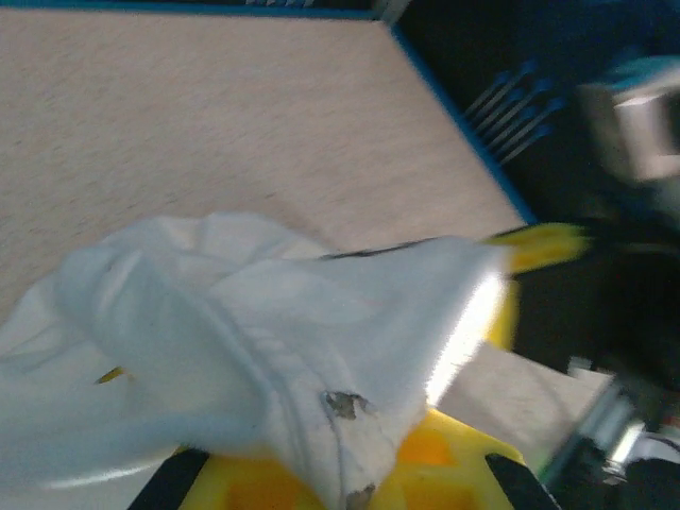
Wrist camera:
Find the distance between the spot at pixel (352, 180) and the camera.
roughly 536 mm
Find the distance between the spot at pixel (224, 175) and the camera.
roughly 452 mm
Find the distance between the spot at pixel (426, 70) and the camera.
roughly 750 mm
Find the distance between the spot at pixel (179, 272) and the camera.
roughly 352 mm
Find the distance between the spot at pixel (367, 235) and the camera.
roughly 506 mm
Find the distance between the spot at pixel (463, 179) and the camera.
roughly 649 mm
